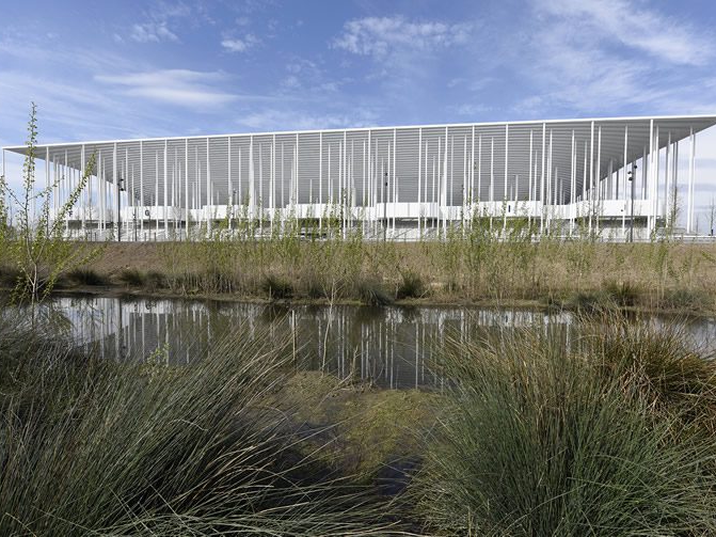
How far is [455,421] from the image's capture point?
95.6 inches

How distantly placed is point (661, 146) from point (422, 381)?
36.4 meters

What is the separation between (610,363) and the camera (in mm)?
2785

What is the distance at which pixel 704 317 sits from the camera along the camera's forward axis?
1006 cm

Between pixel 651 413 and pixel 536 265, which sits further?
pixel 536 265

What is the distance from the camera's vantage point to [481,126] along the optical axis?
31296mm

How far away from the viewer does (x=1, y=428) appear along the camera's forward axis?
6.60ft

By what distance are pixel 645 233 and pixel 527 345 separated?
96.6 ft

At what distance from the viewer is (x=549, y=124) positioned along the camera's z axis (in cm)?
3059

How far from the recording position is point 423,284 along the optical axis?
13.9 meters

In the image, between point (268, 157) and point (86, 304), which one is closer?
point (86, 304)

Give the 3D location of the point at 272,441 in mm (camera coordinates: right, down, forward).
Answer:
(-480, 975, 2745)

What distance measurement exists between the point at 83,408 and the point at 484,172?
126ft

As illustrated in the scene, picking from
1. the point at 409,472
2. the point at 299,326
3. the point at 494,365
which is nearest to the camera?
the point at 494,365

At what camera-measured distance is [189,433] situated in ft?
6.41

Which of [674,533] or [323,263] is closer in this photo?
[674,533]

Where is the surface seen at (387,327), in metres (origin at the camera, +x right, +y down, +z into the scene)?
(0.61, 1.18, 9.75)

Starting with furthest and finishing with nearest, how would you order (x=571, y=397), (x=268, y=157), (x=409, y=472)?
1. (x=268, y=157)
2. (x=409, y=472)
3. (x=571, y=397)

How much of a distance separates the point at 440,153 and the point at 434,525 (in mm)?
33304

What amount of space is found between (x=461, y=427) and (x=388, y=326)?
7.65 metres

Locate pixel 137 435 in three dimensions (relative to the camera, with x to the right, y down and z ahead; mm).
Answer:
(-808, 610, 1795)

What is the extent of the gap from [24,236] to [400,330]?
20.4 feet

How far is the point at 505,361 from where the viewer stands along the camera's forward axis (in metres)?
2.48
